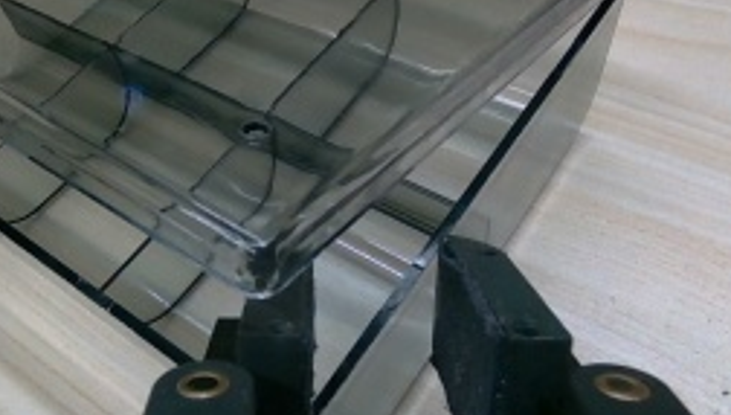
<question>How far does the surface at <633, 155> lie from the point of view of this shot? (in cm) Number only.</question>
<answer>17.0</answer>
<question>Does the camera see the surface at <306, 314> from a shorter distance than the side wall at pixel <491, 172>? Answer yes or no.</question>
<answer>yes</answer>
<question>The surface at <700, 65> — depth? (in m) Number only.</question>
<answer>0.187</answer>
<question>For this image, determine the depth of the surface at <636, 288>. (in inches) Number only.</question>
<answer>5.8</answer>
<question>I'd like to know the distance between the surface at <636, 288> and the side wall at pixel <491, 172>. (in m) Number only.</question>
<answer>0.066</answer>
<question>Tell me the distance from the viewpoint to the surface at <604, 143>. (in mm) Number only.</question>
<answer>173</answer>
